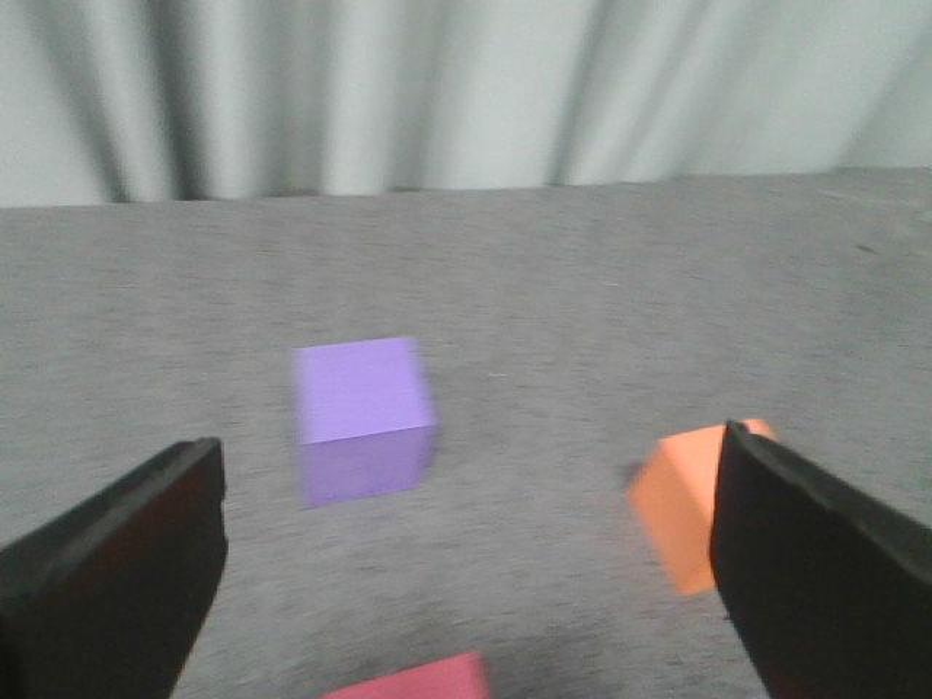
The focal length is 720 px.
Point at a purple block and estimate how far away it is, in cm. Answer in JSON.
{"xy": [361, 417], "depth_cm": 34.8}
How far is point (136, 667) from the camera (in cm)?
8.7
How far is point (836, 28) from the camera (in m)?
0.56
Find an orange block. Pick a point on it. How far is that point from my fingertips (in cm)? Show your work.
Where the fingertips would meet: pixel (464, 524), depth ≈ 11.6 cm
Orange block: pixel (686, 503), depth ≈ 36.1 cm
Ahead = object depth - fingertip depth = 36.1 - 11.6 = 24.5 cm
Right of the fingertips ≈ 11.0 cm
Down from the fingertips ≈ 5.9 cm
Distance = sqrt(ahead^2 + right^2 + down^2) = sqrt(24.5^2 + 11.0^2 + 5.9^2) = 27.5 cm
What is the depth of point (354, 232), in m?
0.53
